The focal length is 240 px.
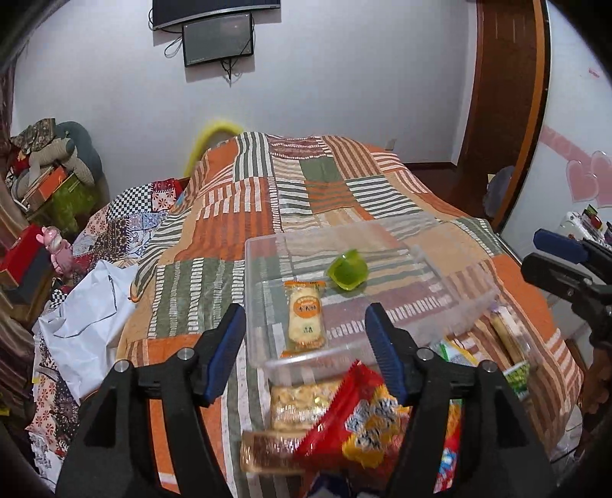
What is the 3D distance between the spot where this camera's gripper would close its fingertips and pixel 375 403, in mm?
91

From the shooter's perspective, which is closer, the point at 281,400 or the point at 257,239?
the point at 281,400

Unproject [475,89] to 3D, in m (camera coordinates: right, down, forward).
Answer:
(1.494, -1.403, 1.313)

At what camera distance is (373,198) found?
1.846 feet

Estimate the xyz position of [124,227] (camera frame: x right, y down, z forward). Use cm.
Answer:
(-71.2, -7.8, 71.3)

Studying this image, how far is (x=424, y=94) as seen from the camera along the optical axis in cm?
142.9

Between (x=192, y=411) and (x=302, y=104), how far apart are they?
63.01 inches

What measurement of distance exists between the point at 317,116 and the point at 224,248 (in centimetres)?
137.1

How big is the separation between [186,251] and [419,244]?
0.401 m

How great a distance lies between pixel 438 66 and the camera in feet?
4.120

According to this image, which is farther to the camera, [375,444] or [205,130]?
[205,130]

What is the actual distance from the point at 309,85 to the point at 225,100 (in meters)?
0.529

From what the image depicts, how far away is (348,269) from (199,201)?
0.432 metres

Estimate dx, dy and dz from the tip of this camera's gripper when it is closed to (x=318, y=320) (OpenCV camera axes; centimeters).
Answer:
(1.3, 4.3, 11.1)

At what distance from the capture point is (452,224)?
1.284 feet

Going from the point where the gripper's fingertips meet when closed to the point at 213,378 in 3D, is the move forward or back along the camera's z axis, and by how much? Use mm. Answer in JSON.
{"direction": "back", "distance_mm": 64}

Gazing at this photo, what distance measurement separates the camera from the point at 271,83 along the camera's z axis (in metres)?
1.169

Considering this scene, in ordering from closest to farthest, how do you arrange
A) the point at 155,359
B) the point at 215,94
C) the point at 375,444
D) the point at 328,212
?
the point at 375,444 < the point at 155,359 < the point at 328,212 < the point at 215,94

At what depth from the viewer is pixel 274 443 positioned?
0.416 ft

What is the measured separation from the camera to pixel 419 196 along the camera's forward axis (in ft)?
1.796

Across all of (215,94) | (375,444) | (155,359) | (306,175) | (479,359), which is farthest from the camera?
(215,94)

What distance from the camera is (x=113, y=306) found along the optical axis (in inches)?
16.80

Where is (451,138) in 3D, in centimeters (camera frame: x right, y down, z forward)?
(141.4, -106.5, 179.4)

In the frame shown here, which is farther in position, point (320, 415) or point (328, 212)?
point (328, 212)

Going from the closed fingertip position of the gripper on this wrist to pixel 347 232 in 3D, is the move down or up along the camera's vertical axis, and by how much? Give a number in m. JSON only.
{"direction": "up", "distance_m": 0.053}

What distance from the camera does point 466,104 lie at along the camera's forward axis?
1506 millimetres

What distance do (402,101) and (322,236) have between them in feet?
5.762
